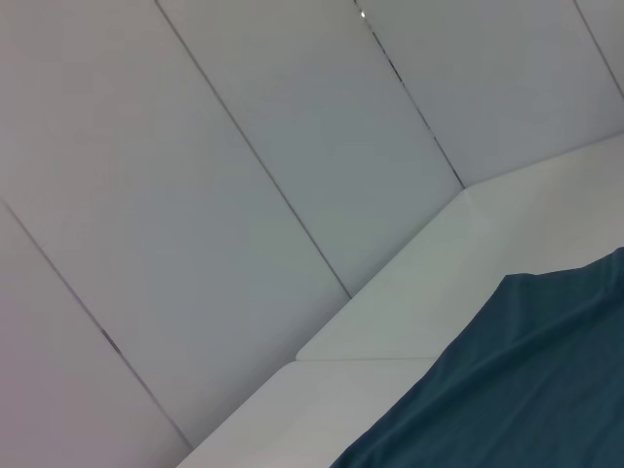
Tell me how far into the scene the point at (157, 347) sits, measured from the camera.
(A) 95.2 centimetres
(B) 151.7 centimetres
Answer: (A)
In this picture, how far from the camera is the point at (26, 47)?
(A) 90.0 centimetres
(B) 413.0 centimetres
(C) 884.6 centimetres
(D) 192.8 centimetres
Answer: (A)
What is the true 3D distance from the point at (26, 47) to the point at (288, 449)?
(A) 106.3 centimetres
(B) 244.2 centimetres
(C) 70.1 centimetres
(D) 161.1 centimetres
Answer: (C)
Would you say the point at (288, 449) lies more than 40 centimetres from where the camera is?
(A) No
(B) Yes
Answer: (B)
